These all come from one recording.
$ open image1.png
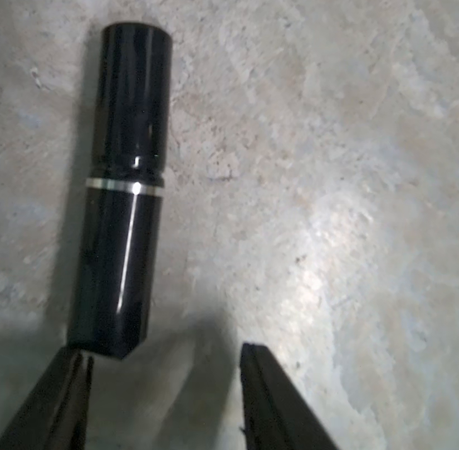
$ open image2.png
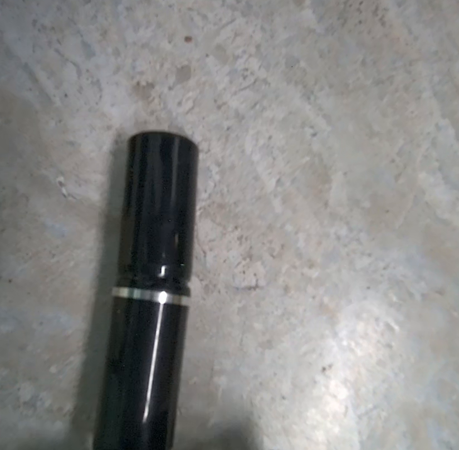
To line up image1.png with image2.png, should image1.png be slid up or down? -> down
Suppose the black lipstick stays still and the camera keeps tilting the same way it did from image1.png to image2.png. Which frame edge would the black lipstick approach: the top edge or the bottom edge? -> the bottom edge
